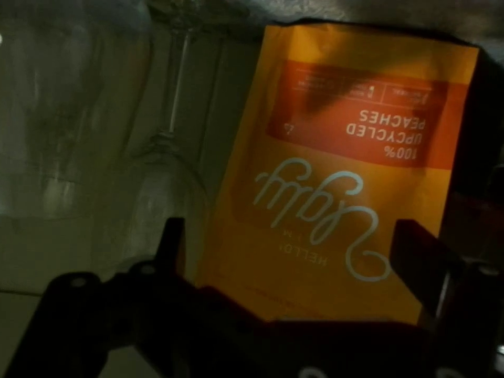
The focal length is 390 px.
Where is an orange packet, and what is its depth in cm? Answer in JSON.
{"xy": [348, 142], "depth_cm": 19.9}
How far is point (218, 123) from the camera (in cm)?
34.5
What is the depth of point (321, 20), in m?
0.202
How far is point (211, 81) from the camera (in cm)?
33.4
